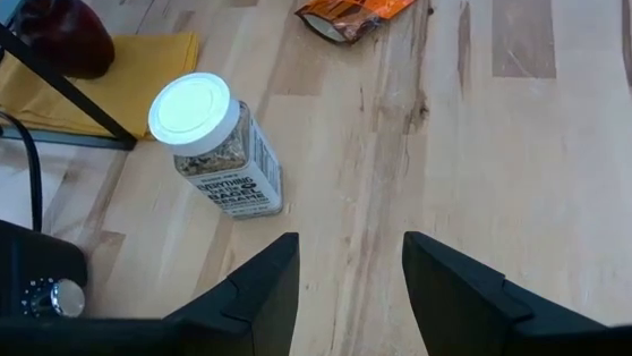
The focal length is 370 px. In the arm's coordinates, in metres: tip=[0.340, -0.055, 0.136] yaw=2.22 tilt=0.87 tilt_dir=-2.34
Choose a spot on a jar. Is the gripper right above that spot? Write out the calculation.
Jar: pixel (204, 124)
Where the gripper would land: (366, 325)
Offset right in the picture ≈ -0.067 m
Offset up in the picture ≈ 0.079 m
Picture right, in the arm's axes = (cos(yaw), sin(yaw)) = (cos(2.22), sin(2.22)) = (-0.605, 0.797)
Picture up, in the arm's axes = (-sin(yaw), cos(yaw)) = (-0.797, -0.605)
Move = offset right · picture right + offset up · picture up = -0.067 · (-0.605, 0.797) + 0.079 · (-0.797, -0.605) = (-0.022, -0.101) m
Goal = tip + move = (0.340, -0.055) + (-0.022, -0.101) = (0.318, -0.156) m
Distance to move = √((-0.022)² + (-0.101)²) = 0.103 m
Lined up (within 0.02 m)? 0.103 ≥ 0.02, so no
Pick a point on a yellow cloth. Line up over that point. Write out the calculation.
Yellow cloth: pixel (153, 58)
Where the gripper would land: (366, 325)
Offset right in the picture ≈ -0.187 m
Offset up in the picture ≈ 0.250 m
Picture right, in the arm's axes = (cos(yaw), sin(yaw)) = (cos(2.22), sin(2.22)) = (-0.605, 0.797)
Picture up, in the arm's axes = (-sin(yaw), cos(yaw)) = (-0.797, -0.605)
Move = offset right · picture right + offset up · picture up = -0.187 · (-0.605, 0.797) + 0.250 · (-0.797, -0.605) = (-0.086, -0.300) m
Goal = tip + move = (0.340, -0.055) + (-0.086, -0.300) = (0.254, -0.355) m
Distance to move = √((-0.086)² + (-0.300)²) = 0.312 m
Already lined up (within 0.02 m)? 0.312 ≥ 0.02, so no
